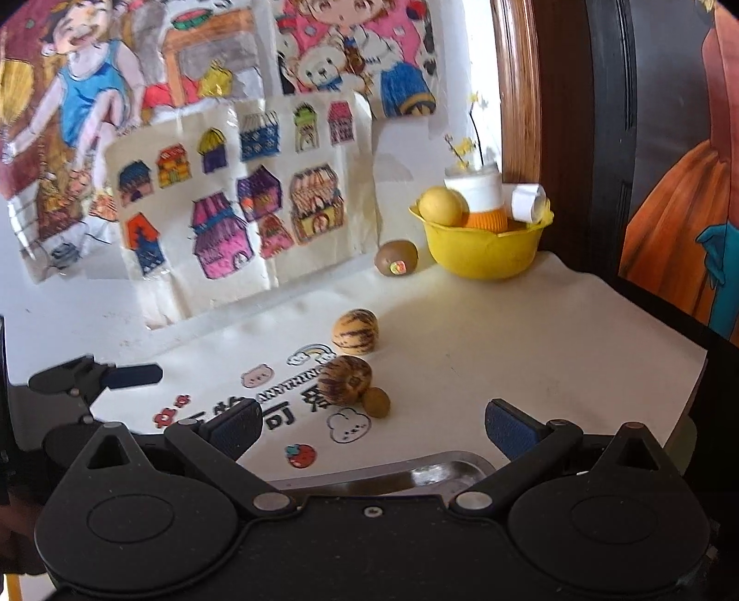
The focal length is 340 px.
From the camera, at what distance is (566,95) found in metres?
0.433

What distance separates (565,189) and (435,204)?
0.310 metres

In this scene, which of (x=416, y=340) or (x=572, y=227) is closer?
(x=416, y=340)

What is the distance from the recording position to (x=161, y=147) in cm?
31.0

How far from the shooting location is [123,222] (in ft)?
1.072

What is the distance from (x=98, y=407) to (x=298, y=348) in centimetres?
30.2

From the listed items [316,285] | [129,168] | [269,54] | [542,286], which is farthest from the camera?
[316,285]

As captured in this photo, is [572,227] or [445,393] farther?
[572,227]

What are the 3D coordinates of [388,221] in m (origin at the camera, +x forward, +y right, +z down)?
(0.547, 0.024, -0.158)

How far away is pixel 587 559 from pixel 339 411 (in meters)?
0.311

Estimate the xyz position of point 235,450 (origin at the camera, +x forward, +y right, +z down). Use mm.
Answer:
(99, -44, 42)

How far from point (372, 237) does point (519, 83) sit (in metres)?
0.353

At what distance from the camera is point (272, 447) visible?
304 mm

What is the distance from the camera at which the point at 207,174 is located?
1.188 feet

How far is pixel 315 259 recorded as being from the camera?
0.498 meters

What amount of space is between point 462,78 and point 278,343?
0.523 metres

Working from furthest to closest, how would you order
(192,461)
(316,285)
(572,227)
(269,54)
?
(572,227) > (316,285) > (269,54) > (192,461)

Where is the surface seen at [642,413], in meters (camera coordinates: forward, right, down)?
(0.265, 0.277, 0.097)

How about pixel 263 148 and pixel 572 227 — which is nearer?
pixel 263 148

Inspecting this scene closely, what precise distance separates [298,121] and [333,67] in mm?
97

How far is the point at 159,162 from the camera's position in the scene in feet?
1.046

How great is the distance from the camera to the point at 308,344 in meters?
0.424

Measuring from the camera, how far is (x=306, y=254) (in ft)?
1.595
